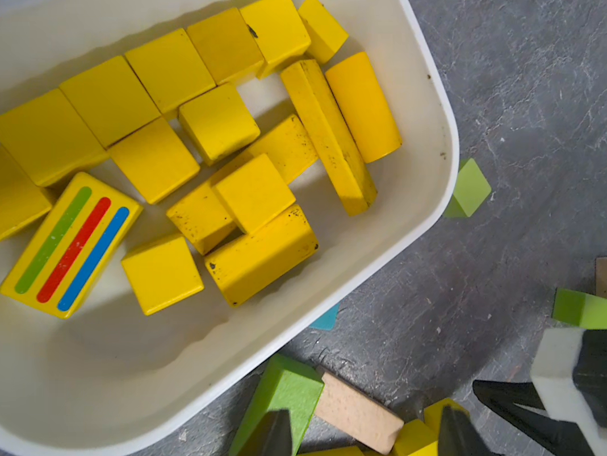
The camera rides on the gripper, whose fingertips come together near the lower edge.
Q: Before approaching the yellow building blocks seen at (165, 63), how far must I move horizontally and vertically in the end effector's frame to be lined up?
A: left: 3.8 in, then up: 2.6 in
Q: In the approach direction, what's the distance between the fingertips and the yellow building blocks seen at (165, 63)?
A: roughly 5.3 in
